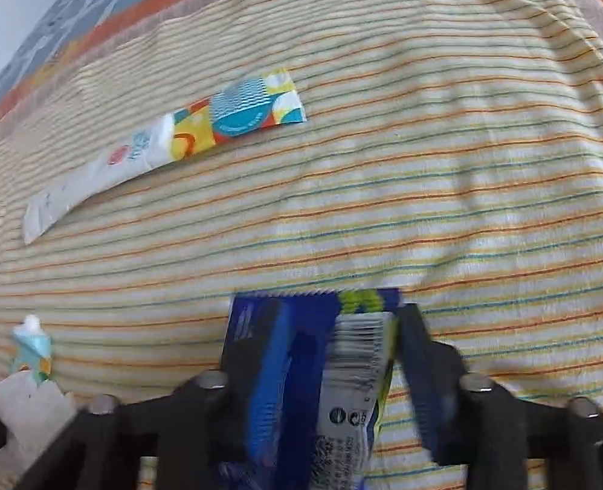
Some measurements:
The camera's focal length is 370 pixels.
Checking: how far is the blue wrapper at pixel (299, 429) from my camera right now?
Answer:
Approximately 3.4 inches.
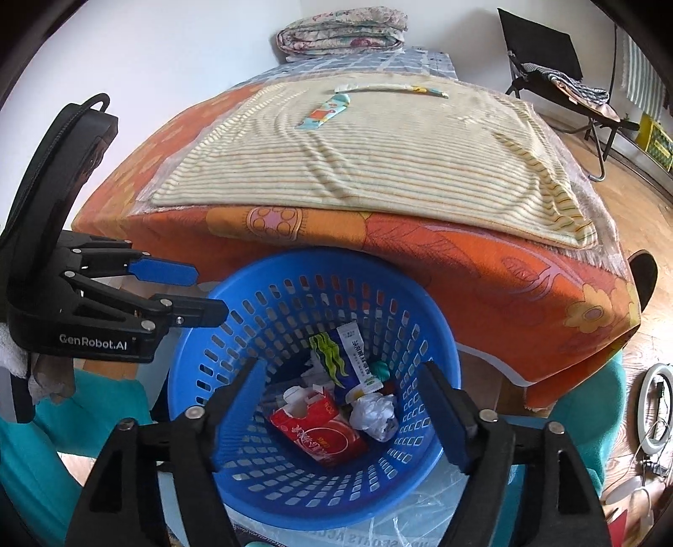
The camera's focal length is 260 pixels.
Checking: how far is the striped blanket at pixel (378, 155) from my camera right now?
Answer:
Approximately 8.1 inches.
